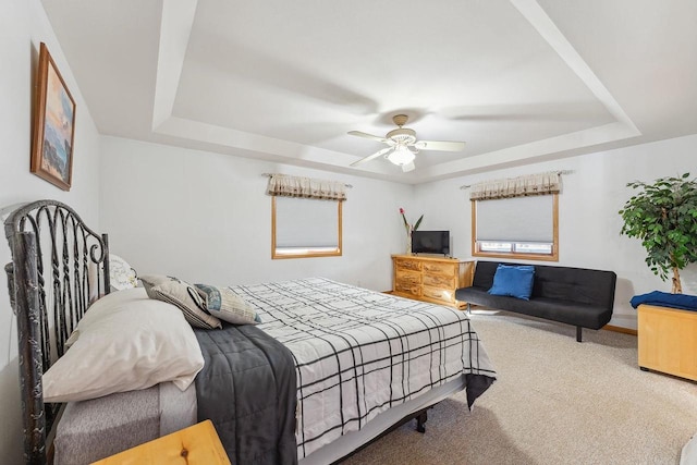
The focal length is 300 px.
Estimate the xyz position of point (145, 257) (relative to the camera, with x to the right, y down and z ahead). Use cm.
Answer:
(-234, 29, 344)

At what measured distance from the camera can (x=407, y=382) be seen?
67.2 inches

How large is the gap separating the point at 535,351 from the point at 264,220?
3.67m

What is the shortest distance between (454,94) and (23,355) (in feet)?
10.1

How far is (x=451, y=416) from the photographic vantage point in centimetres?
208

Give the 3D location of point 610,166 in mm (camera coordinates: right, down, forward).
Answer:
(3316, -841, 3775)

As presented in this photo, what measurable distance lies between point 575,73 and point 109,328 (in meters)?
3.25

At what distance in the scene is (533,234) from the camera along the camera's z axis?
447cm

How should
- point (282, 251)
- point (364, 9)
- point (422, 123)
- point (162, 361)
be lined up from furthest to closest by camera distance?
point (282, 251), point (422, 123), point (364, 9), point (162, 361)

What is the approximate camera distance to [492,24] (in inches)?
71.7

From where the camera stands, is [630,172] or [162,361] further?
[630,172]

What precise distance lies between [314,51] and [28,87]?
1543 millimetres

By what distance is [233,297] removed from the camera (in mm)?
1792

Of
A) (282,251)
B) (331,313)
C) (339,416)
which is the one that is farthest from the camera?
(282,251)

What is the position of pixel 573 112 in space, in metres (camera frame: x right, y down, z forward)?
(2.30, -1.23, 3.05)

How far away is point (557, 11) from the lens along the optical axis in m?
1.48

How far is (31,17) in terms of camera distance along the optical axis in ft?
4.11

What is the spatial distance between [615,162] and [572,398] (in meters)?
3.06

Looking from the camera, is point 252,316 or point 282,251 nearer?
point 252,316

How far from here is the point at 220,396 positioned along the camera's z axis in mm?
1116

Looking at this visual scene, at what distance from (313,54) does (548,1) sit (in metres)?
1.41

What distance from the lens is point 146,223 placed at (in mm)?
3438

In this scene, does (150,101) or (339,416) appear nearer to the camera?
(339,416)
